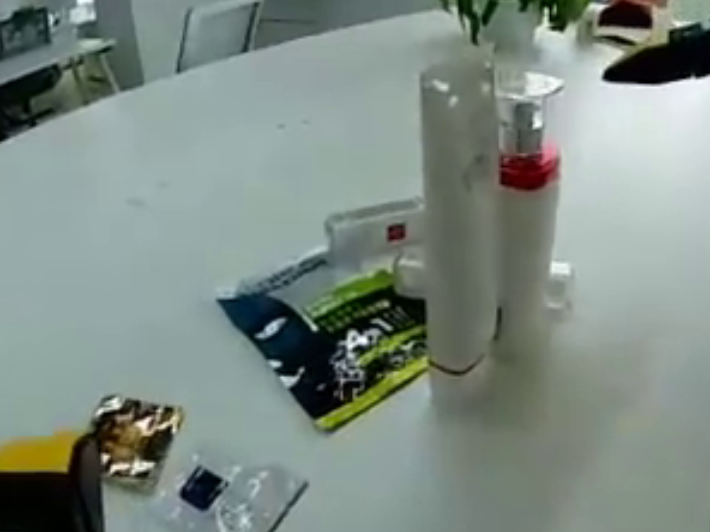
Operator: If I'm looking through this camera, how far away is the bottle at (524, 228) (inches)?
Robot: 9.5in
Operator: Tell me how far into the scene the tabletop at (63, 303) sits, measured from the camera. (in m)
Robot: 0.386m
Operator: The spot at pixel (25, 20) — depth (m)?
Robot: 2.972m
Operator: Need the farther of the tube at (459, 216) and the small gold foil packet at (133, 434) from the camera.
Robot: the small gold foil packet
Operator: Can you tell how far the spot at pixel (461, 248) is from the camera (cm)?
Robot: 21.0cm
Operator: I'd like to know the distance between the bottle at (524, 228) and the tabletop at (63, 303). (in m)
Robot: 0.370m
